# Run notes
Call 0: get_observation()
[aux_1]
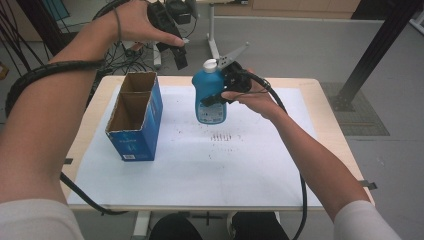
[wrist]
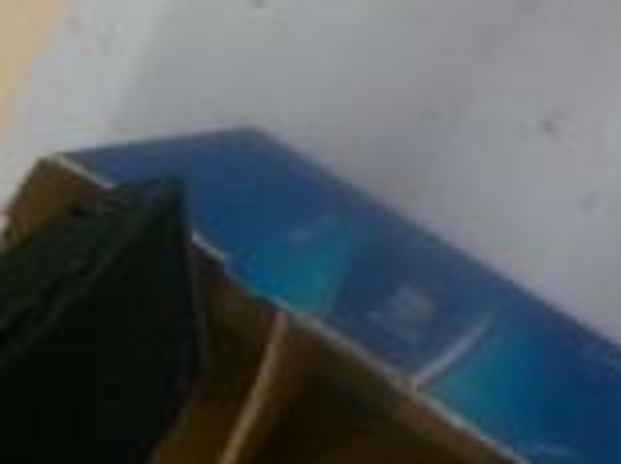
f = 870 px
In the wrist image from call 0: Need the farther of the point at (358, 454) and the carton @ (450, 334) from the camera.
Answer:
The point at (358, 454).
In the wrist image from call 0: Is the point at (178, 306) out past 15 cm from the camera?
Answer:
No.
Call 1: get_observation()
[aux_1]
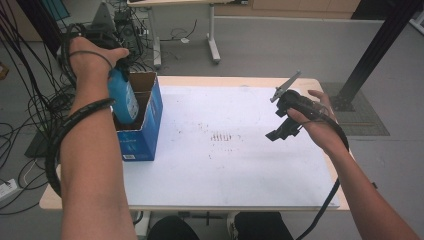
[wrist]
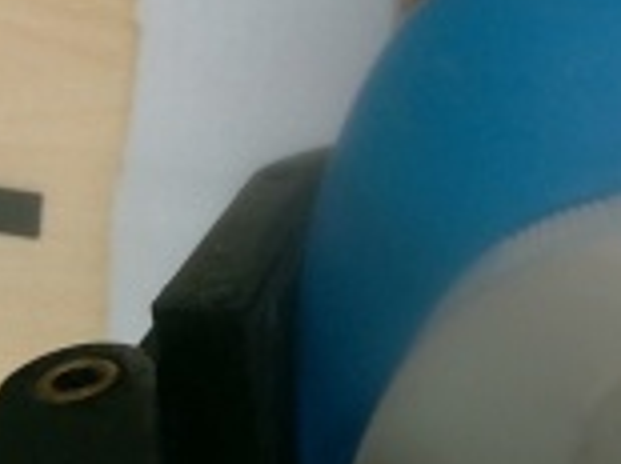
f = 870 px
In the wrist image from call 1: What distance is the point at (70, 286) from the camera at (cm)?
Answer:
42.7 cm.
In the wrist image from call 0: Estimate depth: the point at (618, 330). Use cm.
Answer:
40.8 cm.
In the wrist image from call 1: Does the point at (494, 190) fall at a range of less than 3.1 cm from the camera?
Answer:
No.
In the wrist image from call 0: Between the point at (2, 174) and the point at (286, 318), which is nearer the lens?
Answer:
The point at (286, 318).
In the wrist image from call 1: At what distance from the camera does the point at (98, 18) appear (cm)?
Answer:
40.0 cm.
